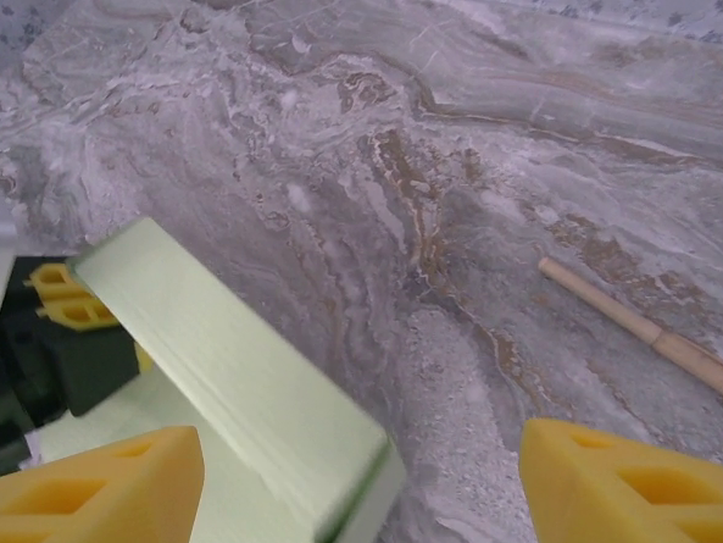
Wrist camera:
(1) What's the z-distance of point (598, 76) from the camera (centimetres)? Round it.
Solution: 38 centimetres
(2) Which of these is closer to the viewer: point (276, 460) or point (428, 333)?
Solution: Point (276, 460)
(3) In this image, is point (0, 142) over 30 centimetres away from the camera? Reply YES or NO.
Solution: YES
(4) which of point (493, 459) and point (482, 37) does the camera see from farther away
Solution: Point (482, 37)
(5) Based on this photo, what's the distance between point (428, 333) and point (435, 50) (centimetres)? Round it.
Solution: 26 centimetres
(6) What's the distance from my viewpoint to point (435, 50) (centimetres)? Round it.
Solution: 42 centimetres
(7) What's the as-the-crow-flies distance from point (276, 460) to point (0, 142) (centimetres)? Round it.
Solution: 52 centimetres
